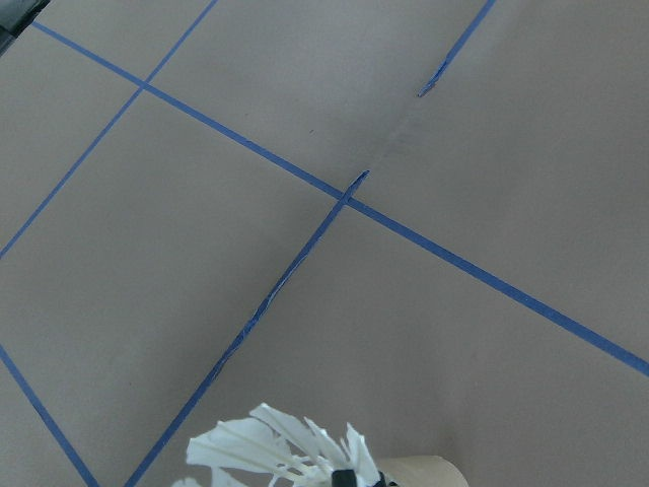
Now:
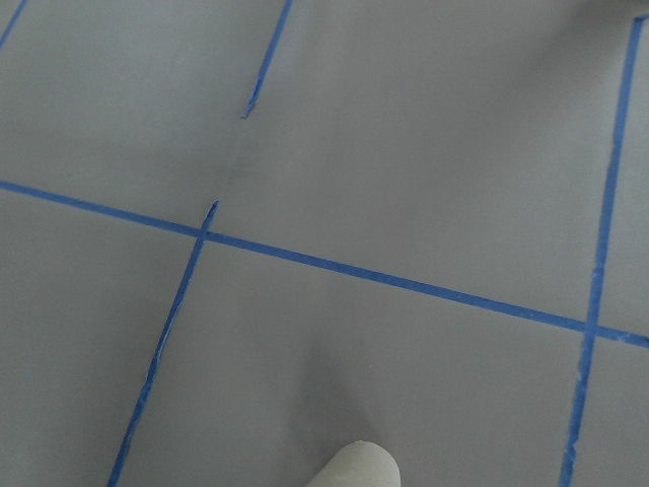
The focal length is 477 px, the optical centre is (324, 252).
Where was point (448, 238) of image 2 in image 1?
[609, 275]
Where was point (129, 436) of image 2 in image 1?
[222, 362]
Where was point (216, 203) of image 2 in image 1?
[366, 172]
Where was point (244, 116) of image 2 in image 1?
[421, 94]
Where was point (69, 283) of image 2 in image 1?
[216, 210]
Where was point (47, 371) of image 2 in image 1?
[175, 281]
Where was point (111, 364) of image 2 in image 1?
[227, 292]
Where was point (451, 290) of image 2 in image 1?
[594, 332]
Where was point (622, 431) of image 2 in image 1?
out of view
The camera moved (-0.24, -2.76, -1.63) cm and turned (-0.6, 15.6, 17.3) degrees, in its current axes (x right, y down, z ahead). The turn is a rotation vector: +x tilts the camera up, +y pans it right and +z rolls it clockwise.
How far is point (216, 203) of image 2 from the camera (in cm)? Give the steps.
Same point in image 1: (366, 172)
Lens distortion: small
Without the rotation = (366, 172) rotated by (0.6, -15.6, -17.3) degrees = (210, 176)
Parallax in y = 176 - 203 = -27 px
Pixels from centre = 176 - 252 = -76 px
Depth = (focal length * move down - pixels from centre * move ahead) / parallax = (477 * (-2.76) - (-76) * (-1.63)) / (-27) = (-1316.52 - 123.88) / (-27) = -1440.4 / (-27) = 53.3 cm
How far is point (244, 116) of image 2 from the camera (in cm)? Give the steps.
Same point in image 1: (421, 94)
Lens distortion: small
Without the rotation = (421, 94) rotated by (0.6, -15.6, -17.3) degrees = (240, 87)
Parallax in y = 87 - 116 = -29 px
Pixels from centre = 87 - 252 = -165 px
Depth = (focal length * move down - pixels from centre * move ahead) / parallax = (477 * (-2.76) - (-165) * (-1.63)) / (-29) = (-1316.52 - 268.95) / (-29) = -1585.47 / (-29) = 54.7 cm
